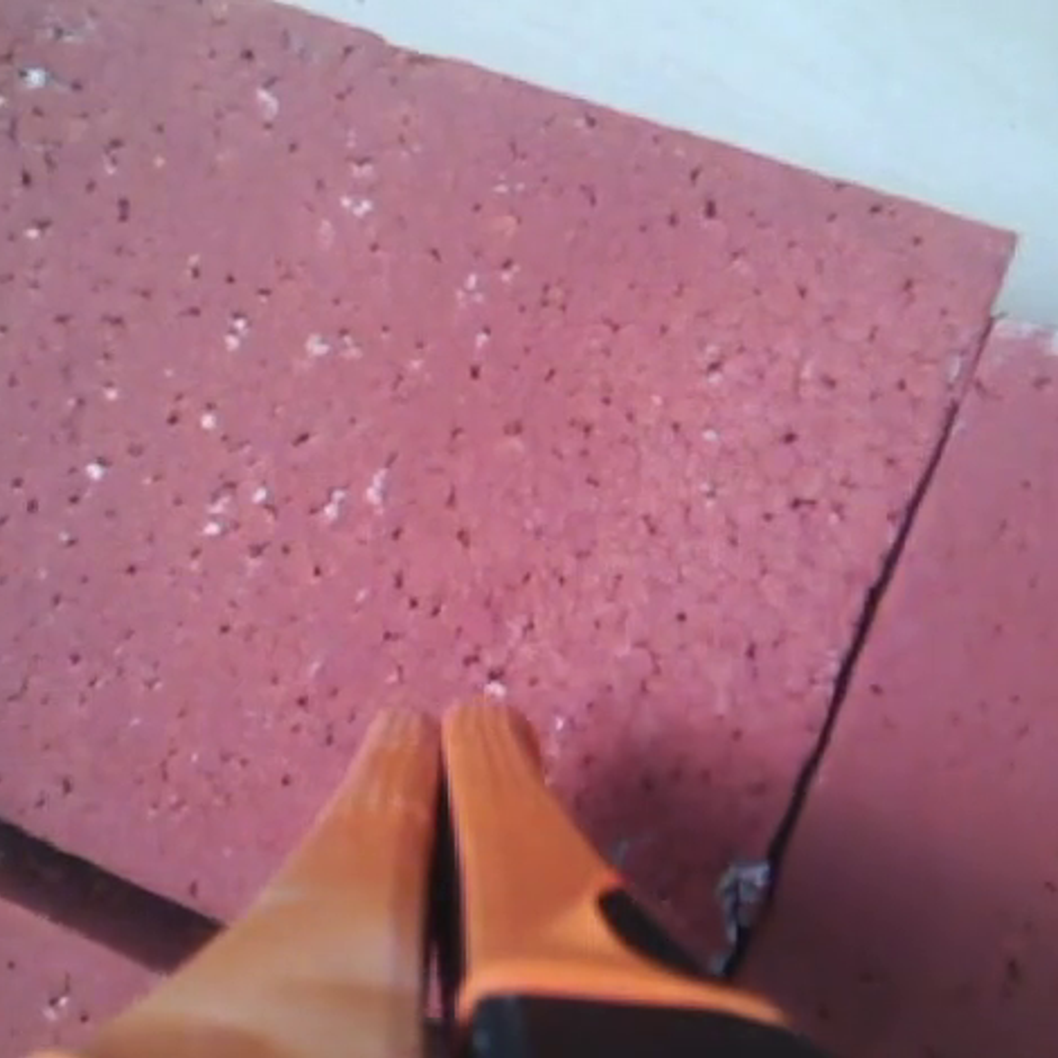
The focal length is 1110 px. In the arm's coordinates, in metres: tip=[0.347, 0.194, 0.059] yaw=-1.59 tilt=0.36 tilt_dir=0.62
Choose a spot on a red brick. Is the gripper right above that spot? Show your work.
Red brick: pixel (973, 924)
Where the gripper would land: (488, 724)
Error right in the image ≈ 0.059 m
Error up in the image ≈ -0.019 m
Image right, in the arm's axes = (cos(yaw), sin(yaw)) = (cos(-1.59), sin(-1.59)) = (-0.019, -1.000)
Image up, in the arm's axes = (-sin(yaw), cos(yaw)) = (1.000, -0.019)
Move = error right · image right + error up · image up = 0.059 · (-0.019, -1.000) + (-0.019) · (1.000, -0.019) = (-0.020, -0.059) m
Target = tip + move = (0.347, 0.194) + (-0.020, -0.059) = (0.327, 0.135) m
Length of the move = √((-0.020)² + (-0.059)²) = 0.062 m
Lined up (within 0.02 m)? 0.062 ≥ 0.02, so no
